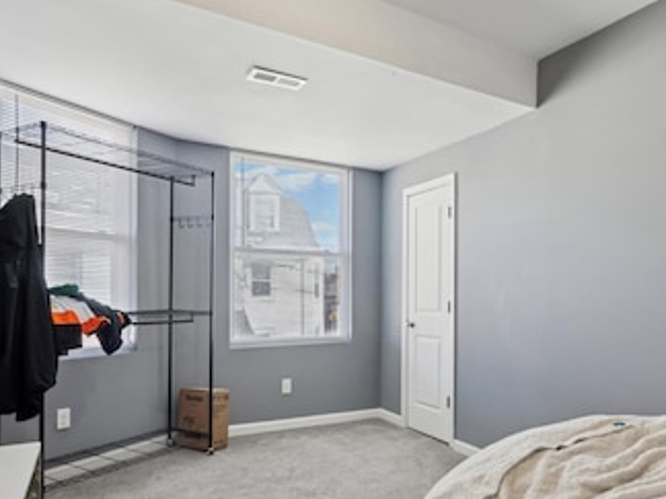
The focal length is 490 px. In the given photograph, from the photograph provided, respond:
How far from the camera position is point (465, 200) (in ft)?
12.4

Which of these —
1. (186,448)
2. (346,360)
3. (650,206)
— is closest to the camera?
(650,206)

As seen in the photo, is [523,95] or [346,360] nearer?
[523,95]

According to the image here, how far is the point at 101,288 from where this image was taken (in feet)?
12.4

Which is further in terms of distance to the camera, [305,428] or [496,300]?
[305,428]

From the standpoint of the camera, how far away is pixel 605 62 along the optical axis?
2653 mm

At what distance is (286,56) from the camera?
2.73m

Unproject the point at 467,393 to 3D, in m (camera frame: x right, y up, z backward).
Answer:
(1.05, -1.11, -3.56)

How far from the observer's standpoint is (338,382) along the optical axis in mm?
4636

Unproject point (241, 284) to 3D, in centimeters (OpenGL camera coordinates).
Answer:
(-73, -34, -446)

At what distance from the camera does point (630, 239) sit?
7.94 ft

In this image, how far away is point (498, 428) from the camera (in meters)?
3.22

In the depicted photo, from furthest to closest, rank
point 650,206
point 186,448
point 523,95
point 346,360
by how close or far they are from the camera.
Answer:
point 346,360 → point 186,448 → point 523,95 → point 650,206

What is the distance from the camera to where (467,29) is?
2.89 meters

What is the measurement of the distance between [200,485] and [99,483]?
63cm

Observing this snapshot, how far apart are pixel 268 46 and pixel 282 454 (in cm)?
274

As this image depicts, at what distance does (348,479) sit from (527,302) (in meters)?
1.66

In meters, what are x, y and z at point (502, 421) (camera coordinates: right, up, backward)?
(1.20, -1.21, -3.18)

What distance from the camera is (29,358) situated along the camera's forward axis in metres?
2.60

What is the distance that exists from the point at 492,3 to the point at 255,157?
2486mm

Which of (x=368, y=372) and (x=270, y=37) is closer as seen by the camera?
(x=270, y=37)

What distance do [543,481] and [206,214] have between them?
3454 mm

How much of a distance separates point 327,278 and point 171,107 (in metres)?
1.96
